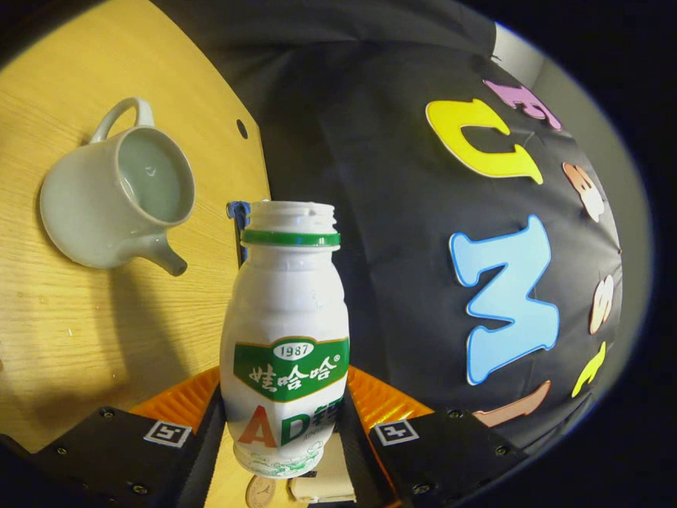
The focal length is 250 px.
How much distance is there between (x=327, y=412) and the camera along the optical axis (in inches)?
3.46

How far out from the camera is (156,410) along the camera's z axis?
0.191 ft

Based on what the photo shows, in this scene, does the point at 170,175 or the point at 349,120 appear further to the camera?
the point at 349,120

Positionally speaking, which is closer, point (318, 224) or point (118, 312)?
point (318, 224)

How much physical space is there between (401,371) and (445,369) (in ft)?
0.316

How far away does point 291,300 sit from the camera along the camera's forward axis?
3.03 inches

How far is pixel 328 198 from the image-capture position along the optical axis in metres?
0.498

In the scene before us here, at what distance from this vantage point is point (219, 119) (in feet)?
1.201

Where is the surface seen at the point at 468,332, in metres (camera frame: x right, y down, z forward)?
(0.273, 0.168, 0.427)

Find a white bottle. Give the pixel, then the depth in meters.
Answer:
(286, 317), 0.075 meters

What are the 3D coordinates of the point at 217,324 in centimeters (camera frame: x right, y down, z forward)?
(-13.5, 9.3, 24.7)

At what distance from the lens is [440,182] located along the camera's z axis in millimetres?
475

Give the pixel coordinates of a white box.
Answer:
[317, 479]

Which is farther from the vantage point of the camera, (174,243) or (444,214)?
(444,214)

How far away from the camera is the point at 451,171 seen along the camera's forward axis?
0.476 metres

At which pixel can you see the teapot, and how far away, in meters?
[117, 202], 0.060 meters

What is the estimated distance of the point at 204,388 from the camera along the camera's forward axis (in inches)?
3.41

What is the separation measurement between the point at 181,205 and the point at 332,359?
4.21 inches

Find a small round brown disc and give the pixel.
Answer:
(259, 490)

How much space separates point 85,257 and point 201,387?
0.315 feet

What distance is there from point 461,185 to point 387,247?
0.231 m
